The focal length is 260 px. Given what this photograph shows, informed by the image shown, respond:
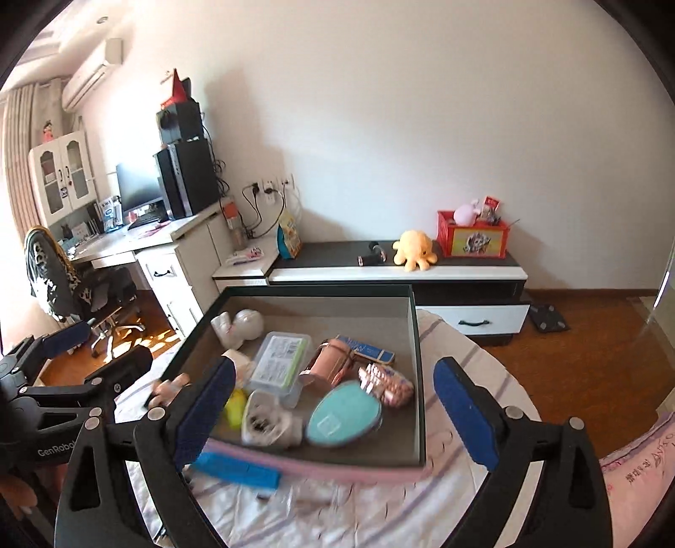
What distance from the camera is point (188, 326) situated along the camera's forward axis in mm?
1187

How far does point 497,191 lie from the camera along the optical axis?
107.3 cm

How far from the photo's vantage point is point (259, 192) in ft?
4.188

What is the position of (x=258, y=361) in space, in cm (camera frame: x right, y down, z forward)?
(-8.4, 8.3, 28.0)

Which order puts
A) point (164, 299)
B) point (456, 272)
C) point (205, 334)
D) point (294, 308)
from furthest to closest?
point (164, 299), point (456, 272), point (294, 308), point (205, 334)

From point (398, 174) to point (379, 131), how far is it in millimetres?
229

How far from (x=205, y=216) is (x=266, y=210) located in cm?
34.5

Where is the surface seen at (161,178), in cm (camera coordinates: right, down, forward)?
(-80.0, -51.6, 94.7)

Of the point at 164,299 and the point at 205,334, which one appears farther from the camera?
the point at 164,299

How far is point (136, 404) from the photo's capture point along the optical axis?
0.851ft

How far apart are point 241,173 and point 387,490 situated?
144.4cm

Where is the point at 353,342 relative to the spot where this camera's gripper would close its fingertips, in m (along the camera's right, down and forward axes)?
(0.024, 0.028, 0.180)

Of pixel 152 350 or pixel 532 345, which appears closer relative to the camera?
pixel 532 345

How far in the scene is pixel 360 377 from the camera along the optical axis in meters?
0.238

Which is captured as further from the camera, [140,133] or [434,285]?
[140,133]

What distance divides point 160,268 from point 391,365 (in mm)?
1110

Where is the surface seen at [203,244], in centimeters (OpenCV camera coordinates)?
(-60.4, -20.8, 109.8)

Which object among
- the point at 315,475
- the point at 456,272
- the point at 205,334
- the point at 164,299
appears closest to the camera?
the point at 315,475

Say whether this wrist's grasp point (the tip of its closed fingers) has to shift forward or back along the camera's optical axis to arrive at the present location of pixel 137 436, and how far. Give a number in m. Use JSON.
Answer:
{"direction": "back", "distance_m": 0.078}

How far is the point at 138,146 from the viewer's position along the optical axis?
1187 mm

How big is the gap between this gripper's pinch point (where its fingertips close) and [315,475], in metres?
0.139

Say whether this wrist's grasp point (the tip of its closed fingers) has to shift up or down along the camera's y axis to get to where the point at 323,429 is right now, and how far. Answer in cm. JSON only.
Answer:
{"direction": "down", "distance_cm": 8.7}

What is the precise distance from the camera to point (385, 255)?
3.681 feet

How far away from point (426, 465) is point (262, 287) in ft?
1.024

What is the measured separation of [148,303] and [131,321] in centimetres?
26.6

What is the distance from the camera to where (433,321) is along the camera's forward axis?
345 mm

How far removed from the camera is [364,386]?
0.228 metres
